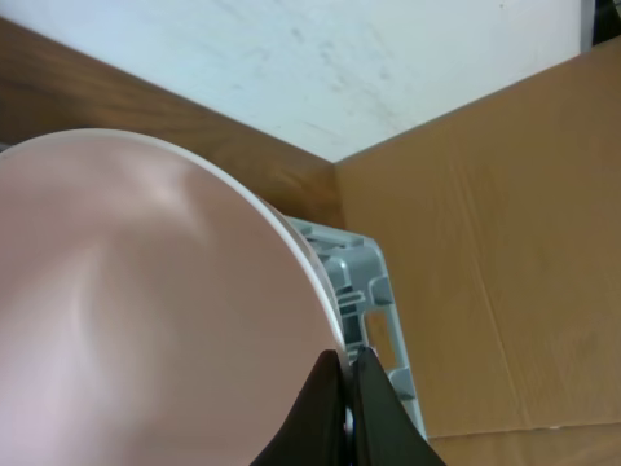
- camera distance point (465, 80) minus the white bowl at (123, 298): 34 cm
- camera proximity point (177, 110) vs point (23, 322): Point (23, 322)
- more distant of point (365, 412) / point (338, 271): Point (338, 271)
- point (202, 425) distance from lens: 15 cm
- point (589, 291) depth: 44 cm
- point-to-point distance the white bowl at (123, 298)–point (589, 291): 48 cm
- straight-line distance point (202, 425) to point (177, 110): 33 cm
